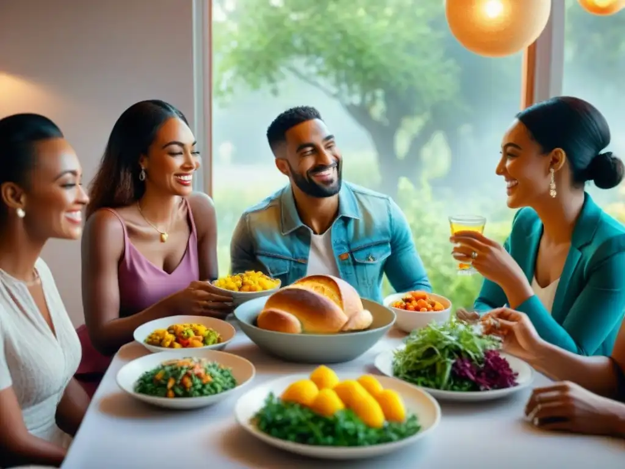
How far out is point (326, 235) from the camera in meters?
2.45

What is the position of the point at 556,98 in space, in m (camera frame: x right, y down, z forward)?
(0.77, -0.43, 2.08)

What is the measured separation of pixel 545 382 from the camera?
151 cm

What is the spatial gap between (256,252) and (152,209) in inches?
16.0

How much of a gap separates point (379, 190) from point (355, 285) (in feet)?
4.26

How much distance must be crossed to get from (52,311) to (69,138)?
1921mm

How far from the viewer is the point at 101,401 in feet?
4.45

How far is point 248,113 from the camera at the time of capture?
359 cm

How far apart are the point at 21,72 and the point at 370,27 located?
5.96 ft

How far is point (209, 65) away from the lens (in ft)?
11.3

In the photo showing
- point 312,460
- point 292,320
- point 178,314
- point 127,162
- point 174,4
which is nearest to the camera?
point 312,460

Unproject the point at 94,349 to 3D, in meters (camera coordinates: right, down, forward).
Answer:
(-0.72, 0.38, 2.17)

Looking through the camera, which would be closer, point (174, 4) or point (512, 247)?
point (512, 247)

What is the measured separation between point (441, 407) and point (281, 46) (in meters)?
2.59

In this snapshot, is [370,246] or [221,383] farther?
[370,246]

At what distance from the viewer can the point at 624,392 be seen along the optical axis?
5.13ft

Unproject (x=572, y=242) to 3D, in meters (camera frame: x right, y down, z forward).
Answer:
(0.80, 0.03, 2.00)

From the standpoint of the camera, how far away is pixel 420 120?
3.59 metres

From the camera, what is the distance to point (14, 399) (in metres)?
1.42

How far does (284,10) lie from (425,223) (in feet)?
4.57

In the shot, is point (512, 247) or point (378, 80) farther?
point (378, 80)

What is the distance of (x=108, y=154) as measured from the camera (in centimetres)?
230

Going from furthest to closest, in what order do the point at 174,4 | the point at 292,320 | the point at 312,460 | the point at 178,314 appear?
the point at 174,4, the point at 178,314, the point at 292,320, the point at 312,460
